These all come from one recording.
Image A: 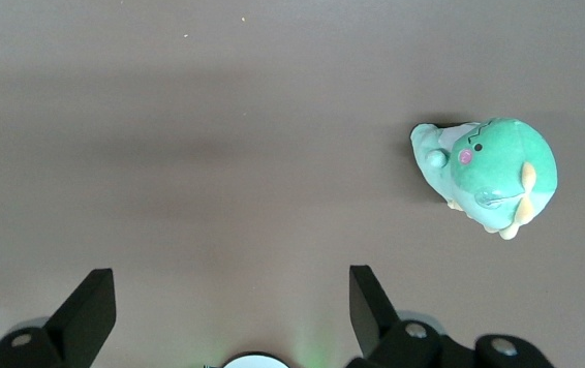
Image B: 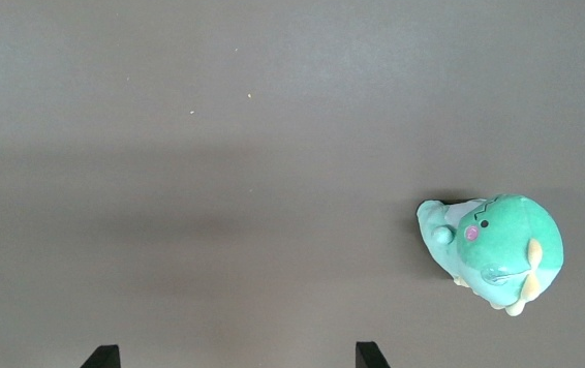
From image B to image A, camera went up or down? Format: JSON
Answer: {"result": "down"}
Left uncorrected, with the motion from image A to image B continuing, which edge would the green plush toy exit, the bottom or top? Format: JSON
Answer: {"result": "bottom"}
